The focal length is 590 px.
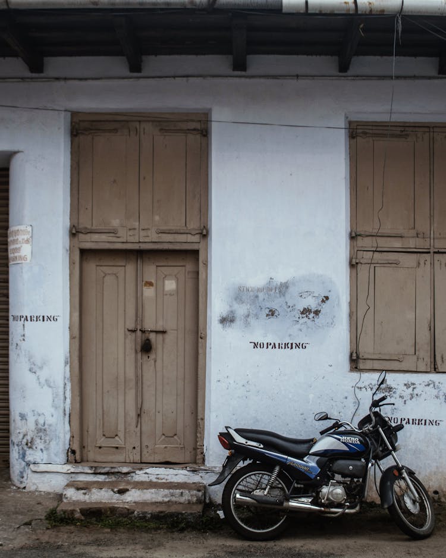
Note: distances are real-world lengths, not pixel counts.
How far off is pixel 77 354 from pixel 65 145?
2.13 meters

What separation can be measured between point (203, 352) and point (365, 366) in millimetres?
1620

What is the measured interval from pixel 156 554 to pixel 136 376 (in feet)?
6.00

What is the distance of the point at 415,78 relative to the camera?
592 cm

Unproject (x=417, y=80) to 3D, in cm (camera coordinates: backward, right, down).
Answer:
(-592, 196, -200)

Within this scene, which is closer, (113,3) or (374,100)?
(113,3)

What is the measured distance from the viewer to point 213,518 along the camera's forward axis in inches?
210

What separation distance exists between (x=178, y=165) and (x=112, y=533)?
353cm

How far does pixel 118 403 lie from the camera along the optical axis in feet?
19.8

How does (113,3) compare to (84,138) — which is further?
(84,138)

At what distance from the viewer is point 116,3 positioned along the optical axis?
4945mm

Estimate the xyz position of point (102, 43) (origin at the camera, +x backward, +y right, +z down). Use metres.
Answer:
(-5.80, -1.19, -2.33)

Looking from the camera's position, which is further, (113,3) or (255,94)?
(255,94)

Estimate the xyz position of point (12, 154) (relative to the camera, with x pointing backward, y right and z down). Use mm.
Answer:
(-6035, -2162, -1282)

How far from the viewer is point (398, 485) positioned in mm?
5051

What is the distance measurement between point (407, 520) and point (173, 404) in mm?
2440

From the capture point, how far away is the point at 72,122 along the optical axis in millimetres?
6035

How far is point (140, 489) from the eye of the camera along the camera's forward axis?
554 centimetres

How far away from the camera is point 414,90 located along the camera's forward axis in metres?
5.92

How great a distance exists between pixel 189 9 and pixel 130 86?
1.16 m

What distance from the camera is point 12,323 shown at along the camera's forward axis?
5984 mm
